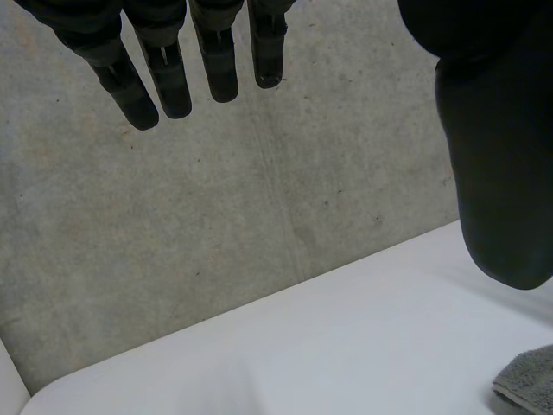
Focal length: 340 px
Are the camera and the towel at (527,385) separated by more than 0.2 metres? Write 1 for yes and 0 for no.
1
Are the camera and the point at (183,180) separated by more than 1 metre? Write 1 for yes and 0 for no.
0
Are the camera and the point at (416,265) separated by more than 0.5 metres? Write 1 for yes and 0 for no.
1
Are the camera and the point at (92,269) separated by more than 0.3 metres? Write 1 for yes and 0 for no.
1
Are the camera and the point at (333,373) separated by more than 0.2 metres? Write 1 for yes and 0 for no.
1
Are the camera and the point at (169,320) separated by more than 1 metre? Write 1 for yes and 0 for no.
0
